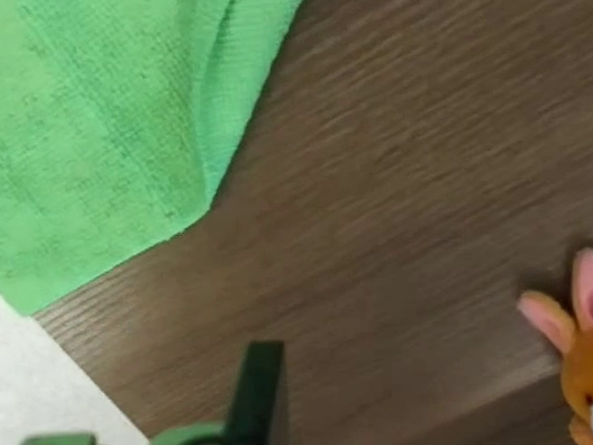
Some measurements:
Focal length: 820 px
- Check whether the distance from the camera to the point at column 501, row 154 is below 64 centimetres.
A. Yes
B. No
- A
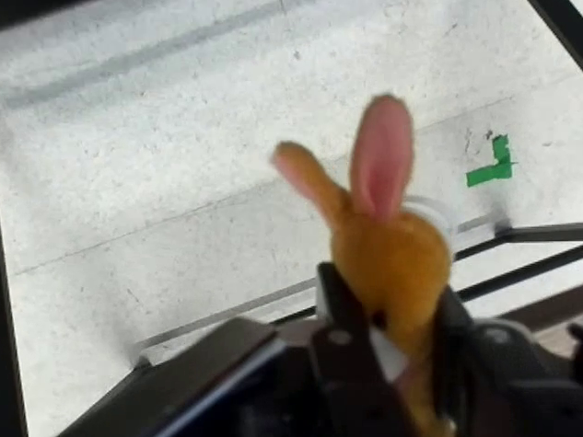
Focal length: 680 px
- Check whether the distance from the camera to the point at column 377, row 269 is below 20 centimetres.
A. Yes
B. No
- A
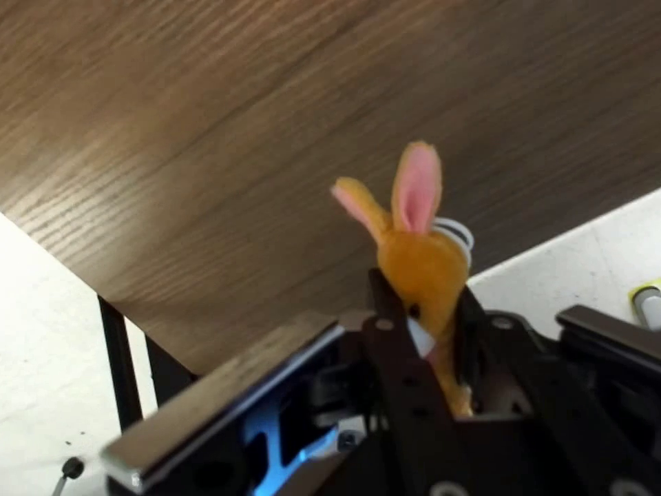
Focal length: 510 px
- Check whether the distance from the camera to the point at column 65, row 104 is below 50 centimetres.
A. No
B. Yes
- B
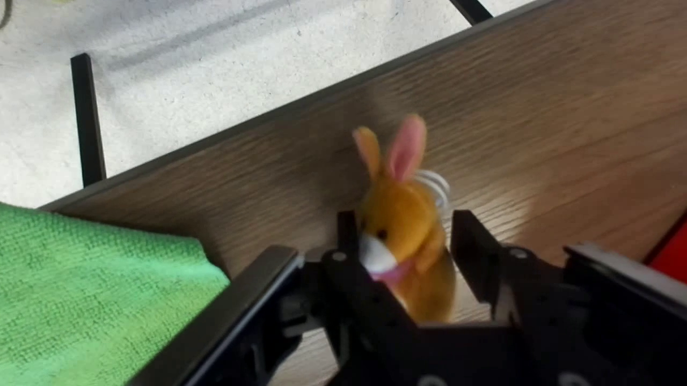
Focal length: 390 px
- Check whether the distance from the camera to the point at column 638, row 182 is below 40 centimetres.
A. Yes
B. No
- A
